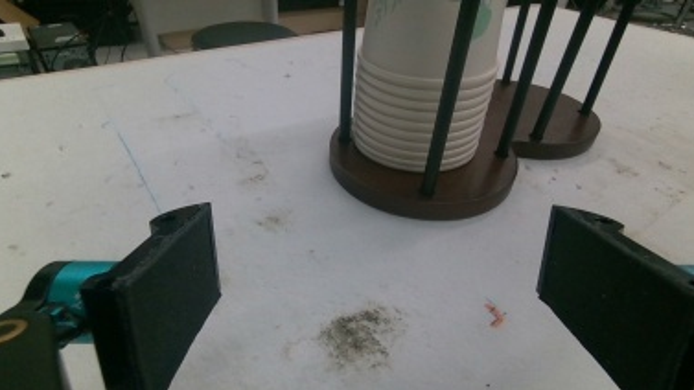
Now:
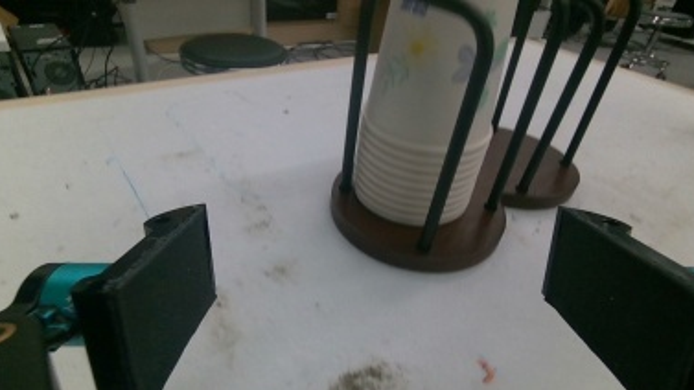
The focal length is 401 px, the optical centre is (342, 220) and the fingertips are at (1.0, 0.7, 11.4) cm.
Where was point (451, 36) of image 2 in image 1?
out of view
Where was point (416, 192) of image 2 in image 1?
[415, 132]
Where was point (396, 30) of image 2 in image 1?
out of view
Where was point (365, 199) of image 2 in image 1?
[364, 147]
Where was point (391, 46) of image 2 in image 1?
out of view
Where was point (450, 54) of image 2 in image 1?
out of view
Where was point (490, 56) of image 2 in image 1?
out of view
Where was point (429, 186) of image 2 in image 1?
[428, 125]
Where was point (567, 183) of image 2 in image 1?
[587, 130]
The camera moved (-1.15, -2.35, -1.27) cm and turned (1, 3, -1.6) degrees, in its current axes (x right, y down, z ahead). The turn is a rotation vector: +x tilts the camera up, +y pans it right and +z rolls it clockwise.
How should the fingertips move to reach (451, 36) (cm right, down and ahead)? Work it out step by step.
In image 1: out of view, so can't triangulate
Depth ~ 16.8 cm
Right of the camera = (x - centre x) * depth / focal length = (451 - 342) * 16.8 / 401 = 4.6 cm
Down from the camera = (y - centre y) * depth / focal length = (36 - 220) * 16.8 / 401 = -7.7 cm
Offset = (right, down, depth) - fingertips = (4.6, -7.7, 16.8) - (1.0, 0.7, 11.4) = (3.6, -8.4, 5.4) cm
Between the fingers? no
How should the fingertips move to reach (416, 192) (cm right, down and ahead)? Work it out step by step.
In image 1: (415, 132)
Lens distortion: small
Without the rotation = (415, 132) rotated by (-1, -3, 1.6) degrees = (396, 142)
Disparity in y = 142 - 192 = -50 px
Pixels from centre = 142 - 220 = -78 px
Depth = (focal length * move down - pixels from centre * move ahead) / disparity = (401 * (-2.35) - (-78) * (-1.27)) / (-50) = (-942.35 - 99.06) / (-50) = -1041.41 / (-50) = 20.8 cm
Right of the camera = (x - centre x) * depth / focal length = (416 - 342) * 20.8 / 401 = 3.8 cm
Down from the camera = (y - centre y) * depth / focal length = (192 - 220) * 20.8 / 401 = -1.5 cm
Offset = (right, down, depth) - fingertips = (3.8, -1.5, 20.8) - (1.0, 0.7, 11.4) = (2.8, -2.2, 9.4) cm
Between the fingers? no
